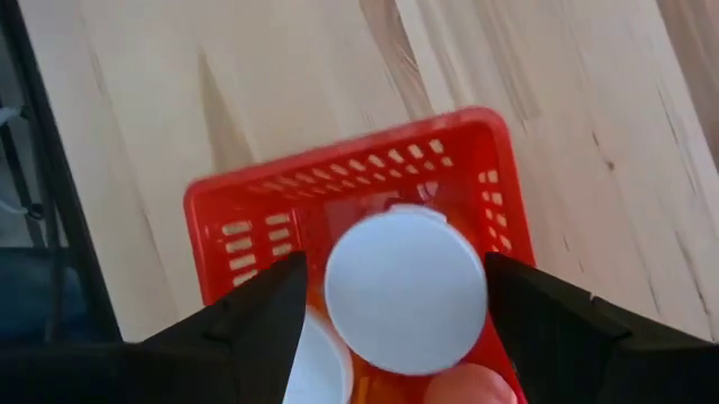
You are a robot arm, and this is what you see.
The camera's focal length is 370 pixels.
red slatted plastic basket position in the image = (226, 213)
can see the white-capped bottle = Yes.
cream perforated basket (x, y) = No cream perforated basket visible.
